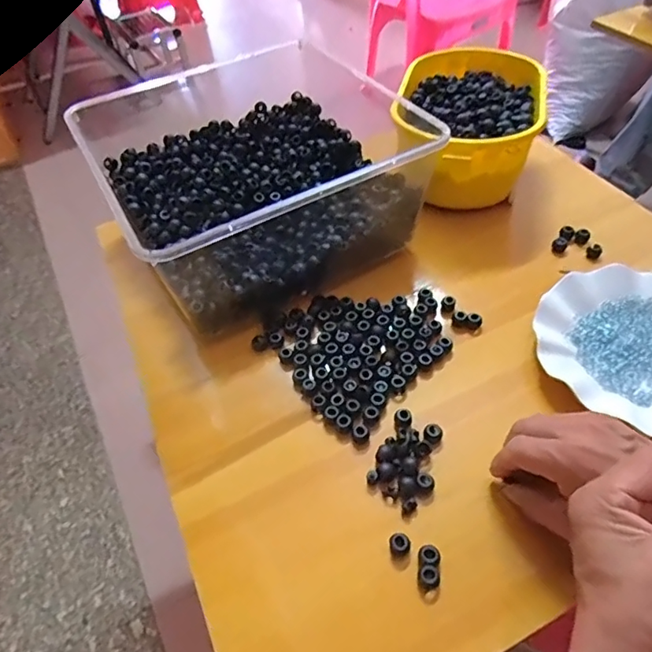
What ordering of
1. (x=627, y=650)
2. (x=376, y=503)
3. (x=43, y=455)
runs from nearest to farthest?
(x=627, y=650)
(x=376, y=503)
(x=43, y=455)

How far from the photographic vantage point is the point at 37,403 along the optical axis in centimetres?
109.1

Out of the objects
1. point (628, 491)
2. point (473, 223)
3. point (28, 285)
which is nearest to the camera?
point (628, 491)

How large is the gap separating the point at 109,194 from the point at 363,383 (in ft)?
0.906

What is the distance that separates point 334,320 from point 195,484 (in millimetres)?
198

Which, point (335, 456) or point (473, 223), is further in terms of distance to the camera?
point (473, 223)

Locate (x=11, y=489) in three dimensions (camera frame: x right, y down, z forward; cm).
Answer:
(-59.4, 30.9, 96.6)

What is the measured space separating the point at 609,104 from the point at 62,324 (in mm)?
1704

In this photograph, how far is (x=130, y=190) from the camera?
22.26 inches

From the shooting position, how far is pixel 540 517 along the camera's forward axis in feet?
1.185

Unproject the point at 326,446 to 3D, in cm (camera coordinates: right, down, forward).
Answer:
(0.0, 10.2, 43.3)

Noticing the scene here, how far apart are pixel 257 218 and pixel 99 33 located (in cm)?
232.9

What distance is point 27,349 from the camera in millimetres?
1191

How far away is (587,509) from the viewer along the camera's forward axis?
27.2cm

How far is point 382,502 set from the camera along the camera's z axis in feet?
1.307

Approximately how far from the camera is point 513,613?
1.168ft

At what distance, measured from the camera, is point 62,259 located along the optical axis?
1.350 m

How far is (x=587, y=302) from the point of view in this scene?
494mm

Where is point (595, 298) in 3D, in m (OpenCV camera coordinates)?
(0.262, -0.027, 0.497)

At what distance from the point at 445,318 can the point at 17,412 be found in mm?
972

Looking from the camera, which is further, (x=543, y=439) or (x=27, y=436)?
(x=27, y=436)

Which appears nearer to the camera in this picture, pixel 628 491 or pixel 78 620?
pixel 628 491

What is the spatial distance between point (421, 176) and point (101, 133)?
1.901 meters
